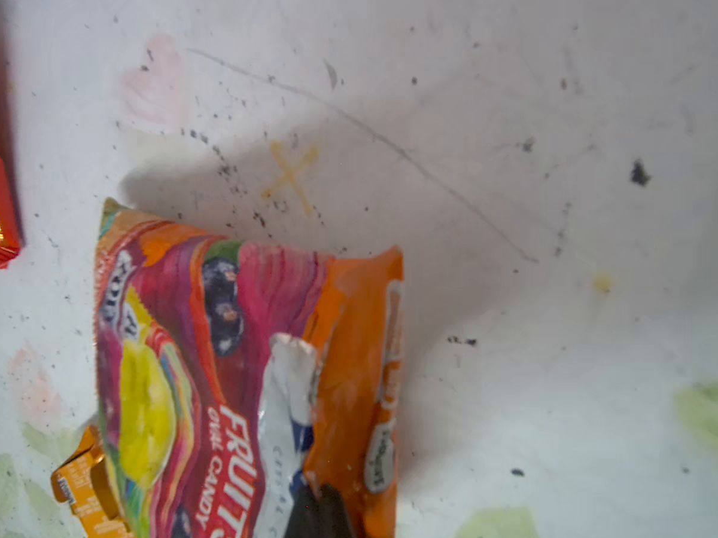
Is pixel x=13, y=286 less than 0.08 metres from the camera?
No

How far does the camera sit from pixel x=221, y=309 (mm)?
100 millimetres

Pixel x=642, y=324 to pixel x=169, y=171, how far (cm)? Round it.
16 centimetres

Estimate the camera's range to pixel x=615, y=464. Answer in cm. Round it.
12 centimetres

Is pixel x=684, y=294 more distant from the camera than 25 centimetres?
No

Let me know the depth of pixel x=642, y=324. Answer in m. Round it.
0.11 metres

